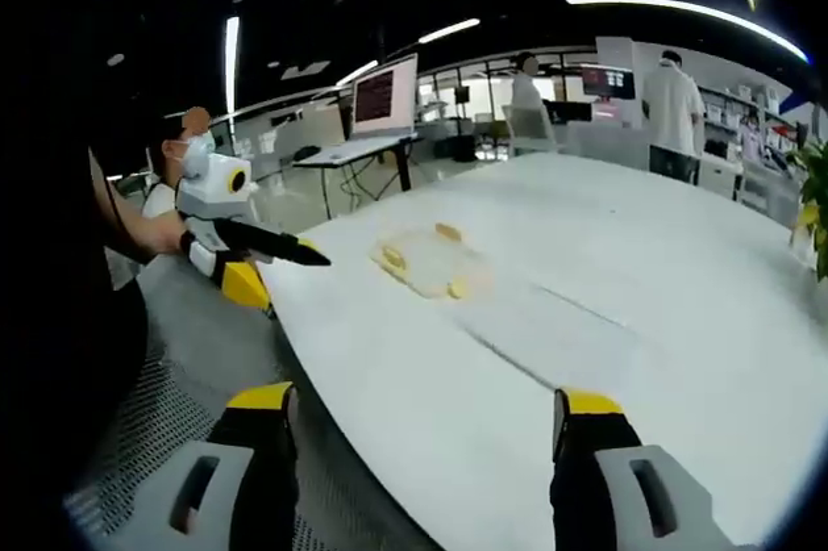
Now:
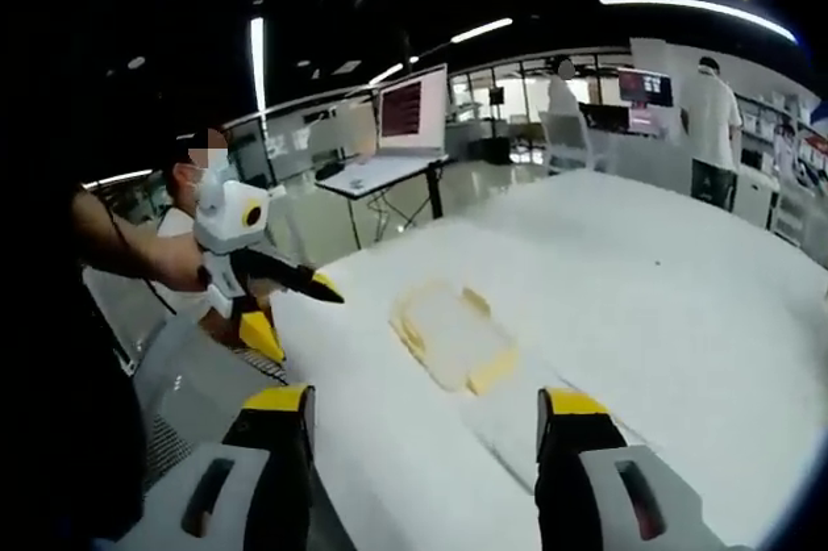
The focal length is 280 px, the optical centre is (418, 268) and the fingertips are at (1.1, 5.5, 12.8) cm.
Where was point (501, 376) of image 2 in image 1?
[481, 286]
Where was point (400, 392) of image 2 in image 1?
[385, 304]
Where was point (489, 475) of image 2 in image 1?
[474, 357]
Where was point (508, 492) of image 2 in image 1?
[496, 370]
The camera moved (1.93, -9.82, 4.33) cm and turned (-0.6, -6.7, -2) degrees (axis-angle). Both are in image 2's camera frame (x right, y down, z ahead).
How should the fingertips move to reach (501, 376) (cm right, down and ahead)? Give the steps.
In image 1: (481, 286)
Lens distortion: too large to triangulate
Depth by eye ≈ 27.7 cm
Right of the camera ≈ 9.0 cm
Down from the camera ≈ 11.7 cm
Offset = (right, down, depth) − fingertips = (9.0, 11.7, 27.7) − (1.1, 5.5, 12.8) = (7.9, 6.2, 14.9) cm
Would closing now pinch that exact spot? no
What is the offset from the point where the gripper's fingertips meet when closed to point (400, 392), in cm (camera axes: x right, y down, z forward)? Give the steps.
In image 1: (385, 304)
Lens distortion: too large to triangulate
Depth by eye ≈ 28.6 cm
Right of the camera ≈ -2.0 cm
Down from the camera ≈ 13.6 cm
Offset = (right, down, depth) − fingertips = (-2.0, 13.6, 28.6) − (1.1, 5.5, 12.8) = (-3.1, 8.1, 15.8) cm
Would closing now pinch that exact spot? no
